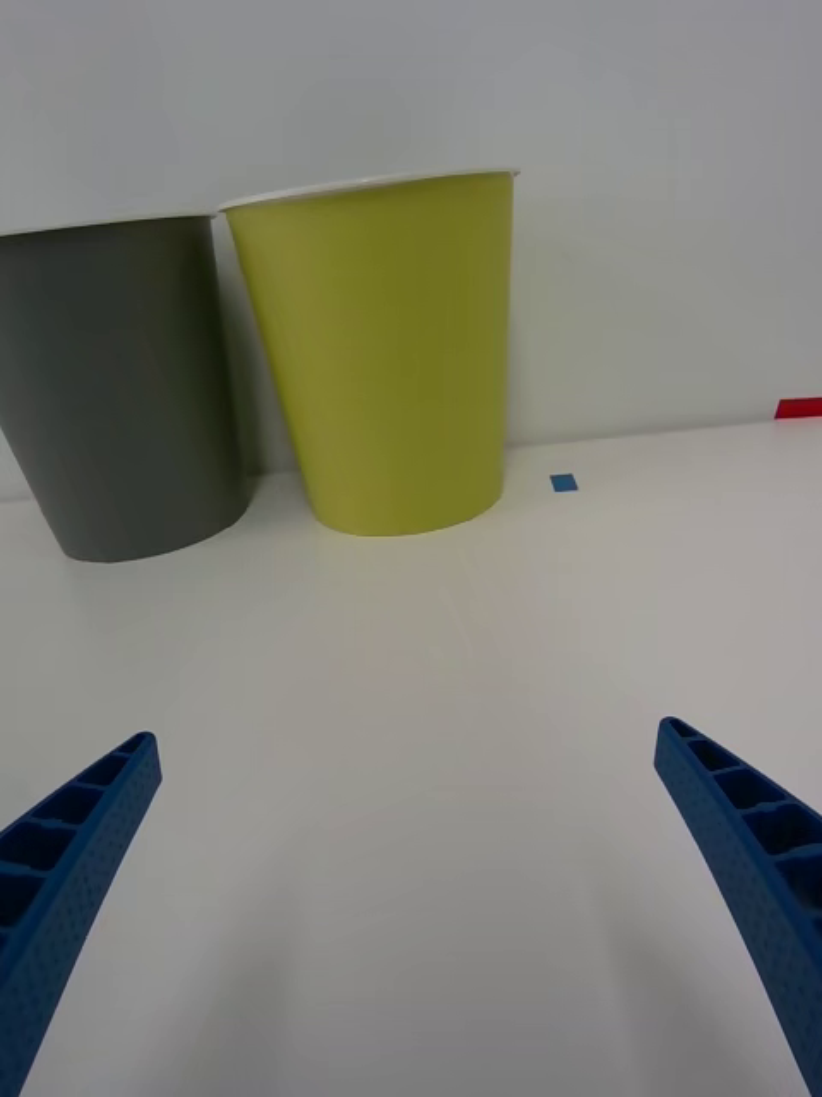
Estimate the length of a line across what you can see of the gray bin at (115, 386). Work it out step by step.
Actual size ≈ 22.7 cm
Edge pixels: (92, 226), (137, 557)
Apparent size = sqrt((137 - 92)^2 + (557 - 226)^2) = 334 px
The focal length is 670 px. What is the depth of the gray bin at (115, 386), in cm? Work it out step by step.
Distance from the camera = focal length * actual size / apparent size = 670 * 22.7 / 334 = 45.5 cm
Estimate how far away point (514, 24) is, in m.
0.495
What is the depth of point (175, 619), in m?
0.417
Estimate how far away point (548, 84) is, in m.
0.512
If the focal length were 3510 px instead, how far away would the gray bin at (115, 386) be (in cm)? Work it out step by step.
Distance from the camera = focal length * actual size / apparent size = 3510 * 22.7 / 334 = 238.6 cm
